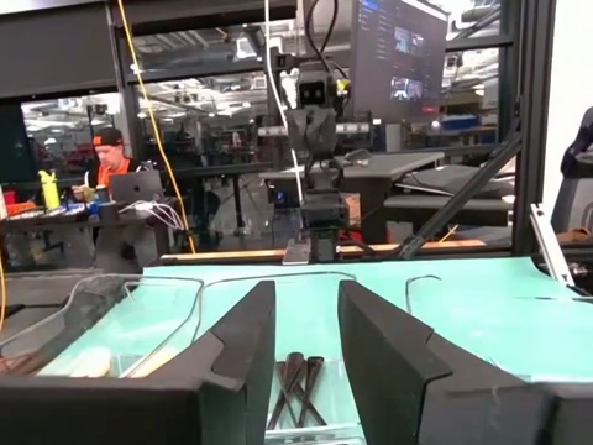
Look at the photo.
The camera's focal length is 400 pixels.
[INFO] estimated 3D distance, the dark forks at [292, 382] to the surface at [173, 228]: 199 cm
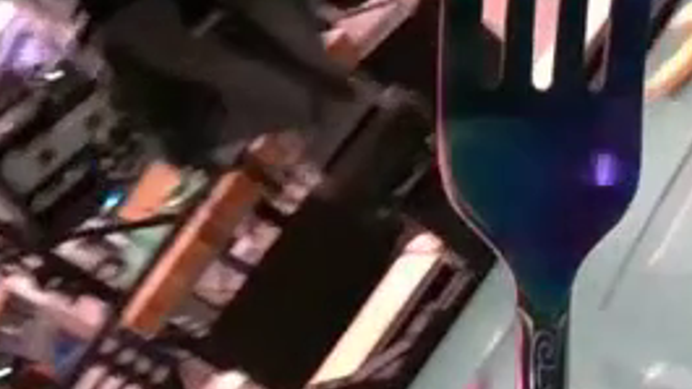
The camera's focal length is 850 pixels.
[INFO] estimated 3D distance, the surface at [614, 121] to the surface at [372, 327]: 65 cm
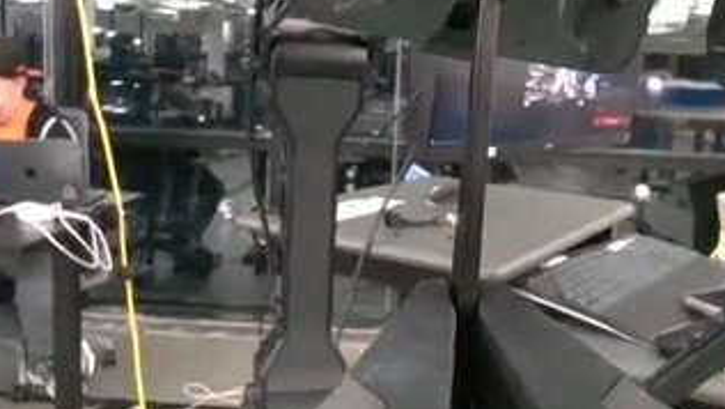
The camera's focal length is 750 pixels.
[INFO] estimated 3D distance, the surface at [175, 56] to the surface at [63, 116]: 97 cm
